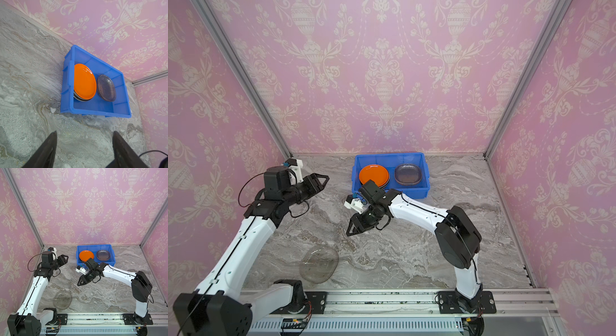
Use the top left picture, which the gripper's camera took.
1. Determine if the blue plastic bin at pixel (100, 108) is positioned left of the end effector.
no
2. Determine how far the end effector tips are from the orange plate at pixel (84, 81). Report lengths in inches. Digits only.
13.2
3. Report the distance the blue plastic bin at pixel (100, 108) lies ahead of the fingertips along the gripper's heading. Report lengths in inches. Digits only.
12.3
